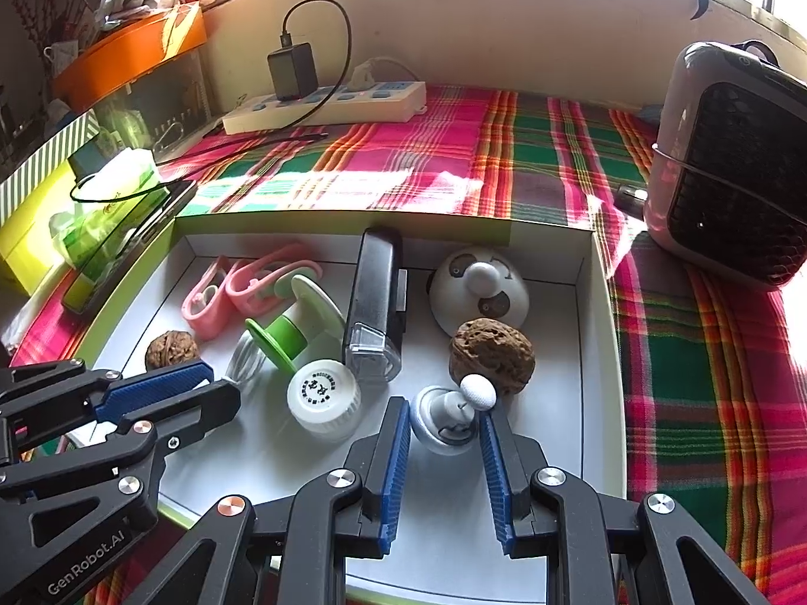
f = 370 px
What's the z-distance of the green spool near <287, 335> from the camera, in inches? I'd estimate 5.3 inches.
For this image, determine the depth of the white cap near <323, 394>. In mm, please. Roughly 121 millimeters from the viewpoint.
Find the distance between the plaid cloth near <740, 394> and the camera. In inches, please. It's roughly 5.1 inches from the lens.
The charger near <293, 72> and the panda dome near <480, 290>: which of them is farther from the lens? The more distant is the charger.
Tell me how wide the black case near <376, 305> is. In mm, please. Looks like 22 millimeters.
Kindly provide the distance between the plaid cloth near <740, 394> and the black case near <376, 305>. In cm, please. roughly 17.5 centimeters
